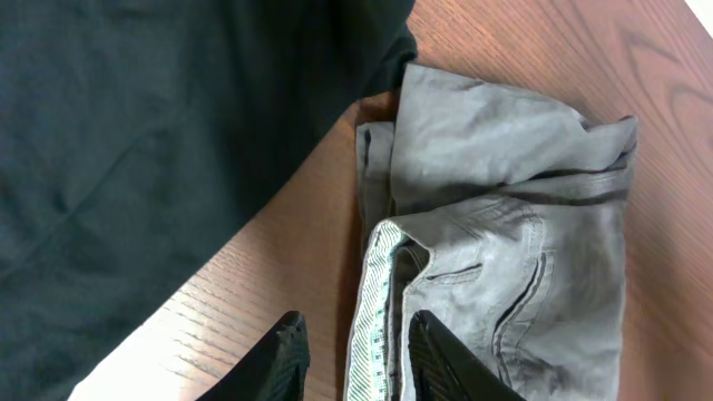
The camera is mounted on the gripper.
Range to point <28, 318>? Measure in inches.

6.9 inches

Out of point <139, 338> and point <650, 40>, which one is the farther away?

Point <650, 40>

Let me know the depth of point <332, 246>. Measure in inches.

9.8 inches

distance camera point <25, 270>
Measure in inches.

6.8 inches

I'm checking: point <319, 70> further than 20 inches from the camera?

No

